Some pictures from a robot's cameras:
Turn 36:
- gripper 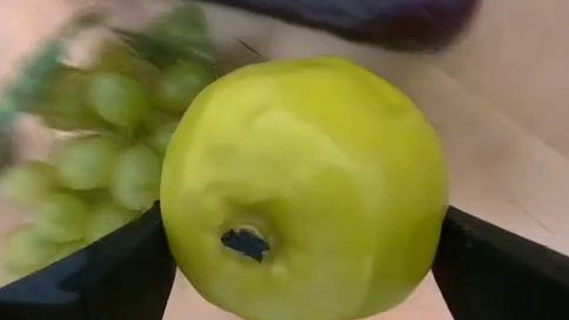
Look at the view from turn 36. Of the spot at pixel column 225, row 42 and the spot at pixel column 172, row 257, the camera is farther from the spot at pixel column 225, row 42.
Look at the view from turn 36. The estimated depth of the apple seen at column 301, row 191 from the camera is 7.5cm.
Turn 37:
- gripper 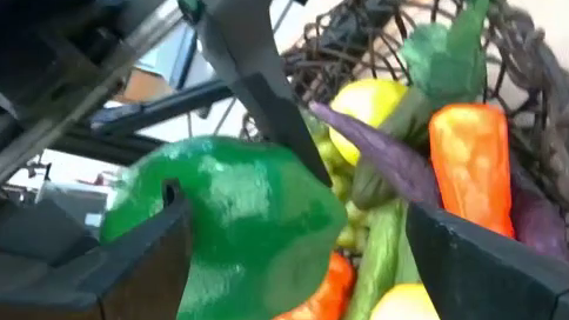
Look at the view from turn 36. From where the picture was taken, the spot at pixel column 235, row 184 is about 7.7cm away.
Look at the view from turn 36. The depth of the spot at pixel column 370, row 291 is 7.9cm.
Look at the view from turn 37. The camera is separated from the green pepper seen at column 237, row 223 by 11.0cm.
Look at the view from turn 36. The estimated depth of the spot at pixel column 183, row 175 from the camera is 8.2cm.
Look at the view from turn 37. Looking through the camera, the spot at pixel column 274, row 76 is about 12.2cm away.
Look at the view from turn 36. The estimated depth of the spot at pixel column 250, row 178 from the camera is 7.7cm.
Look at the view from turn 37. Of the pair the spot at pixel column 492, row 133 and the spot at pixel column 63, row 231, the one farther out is the spot at pixel column 492, row 133.
